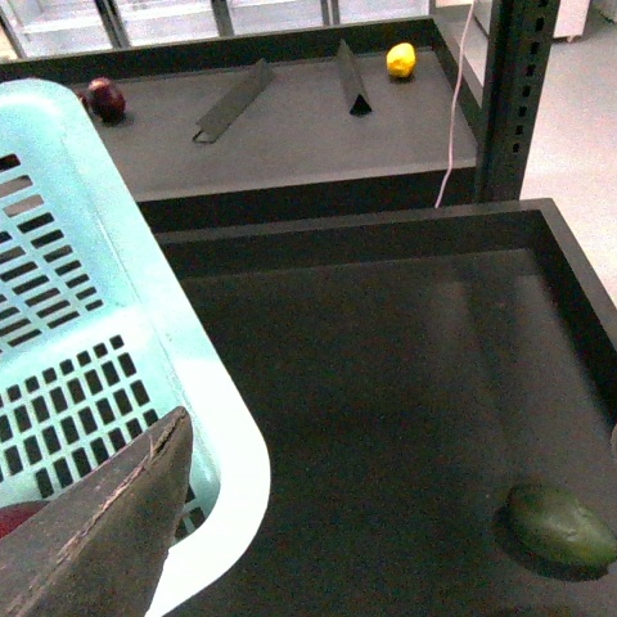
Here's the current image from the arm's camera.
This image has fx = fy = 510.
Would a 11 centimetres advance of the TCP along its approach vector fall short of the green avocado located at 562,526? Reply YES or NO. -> YES
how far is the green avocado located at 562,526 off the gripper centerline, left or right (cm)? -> 16.3 centimetres to the right
